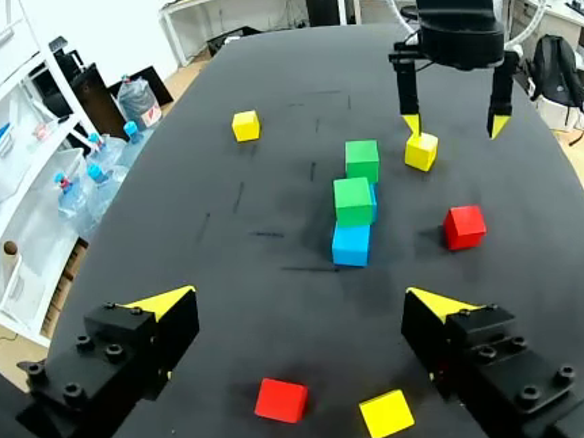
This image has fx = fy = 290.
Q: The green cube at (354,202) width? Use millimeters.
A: Somewhere near 29 millimeters.
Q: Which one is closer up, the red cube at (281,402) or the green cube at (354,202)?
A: Should be the red cube.
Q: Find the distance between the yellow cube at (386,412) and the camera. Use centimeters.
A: Estimated at 14.0 centimeters.
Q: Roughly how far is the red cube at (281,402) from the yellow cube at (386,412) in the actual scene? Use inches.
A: I'd say 2.9 inches.
